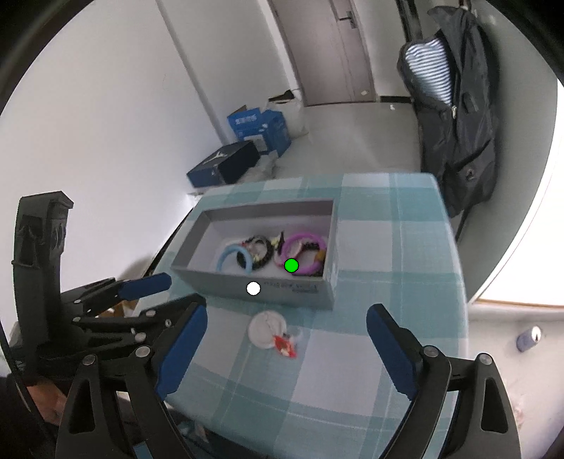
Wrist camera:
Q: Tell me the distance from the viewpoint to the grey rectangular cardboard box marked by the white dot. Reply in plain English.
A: The grey rectangular cardboard box marked by the white dot appears at a camera distance of 20.8 centimetres.
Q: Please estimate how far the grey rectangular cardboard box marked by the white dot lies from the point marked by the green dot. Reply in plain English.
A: The distance from the grey rectangular cardboard box marked by the white dot to the point marked by the green dot is 5.2 centimetres.
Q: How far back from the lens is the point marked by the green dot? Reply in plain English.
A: The photo places the point marked by the green dot at a depth of 23.8 centimetres.
